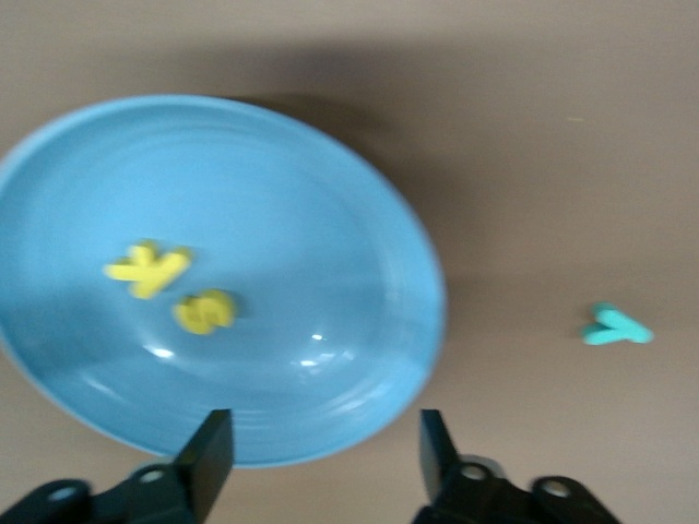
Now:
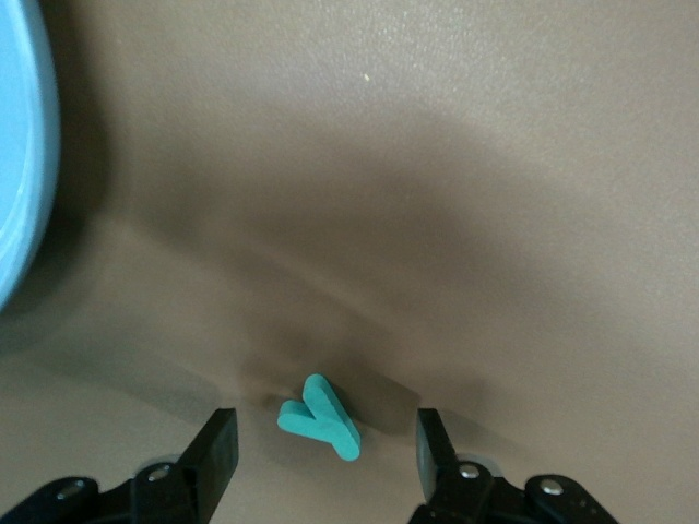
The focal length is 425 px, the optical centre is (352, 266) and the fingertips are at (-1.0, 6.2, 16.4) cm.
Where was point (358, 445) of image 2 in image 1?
[651, 331]
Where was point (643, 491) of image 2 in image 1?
out of view
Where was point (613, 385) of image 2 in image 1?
out of view
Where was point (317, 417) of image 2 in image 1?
[615, 327]
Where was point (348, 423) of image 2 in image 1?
[637, 320]
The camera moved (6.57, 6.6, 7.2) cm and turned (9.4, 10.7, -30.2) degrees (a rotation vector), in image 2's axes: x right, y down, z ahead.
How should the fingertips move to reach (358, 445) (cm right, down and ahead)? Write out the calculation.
Match in image 1: (651, 331)
Lens distortion: small
Without the rotation = (651, 331) rotated by (-9.4, -10.7, 30.2) degrees = (477, 512)
Shift in x = 477 − 358 = 119 px
Pixels from centre = 477 − 352 = 125 px
Depth = (focal length × move right − pixels from centre × move ahead) / shift = (425 × 6.57 − 125 × 7.2) / 119 = (2792.25 − 900) / 119 = 1892.25 / 119 = 15.9 cm
Right of the camera = (x − centre x) × depth / focal length = (358 − 352) × 15.9 / 425 = 0.2 cm
Down from the camera = (y − centre y) × depth / focal length = (445 − 266) × 15.9 / 425 = 6.7 cm
From the fingertips = (right, down, depth) − fingertips = (0.2, 6.7, 15.9) − (-1.0, 6.2, 16.4) = (1.2, 0.5, -0.5) cm
Between the fingers? yes
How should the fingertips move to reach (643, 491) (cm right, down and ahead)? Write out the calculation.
Match in image 1: out of view, so can't triangulate
Estimated depth ≈ 16.3 cm
Right of the camera ≈ 11.3 cm
Down from the camera ≈ 8.7 cm
From the fingertips = (right, down, depth) − fingertips = (11.3, 8.7, 16.3) − (-1.0, 6.2, 16.4) = (12.3, 2.5, -0.1) cm
Between the fingers? no
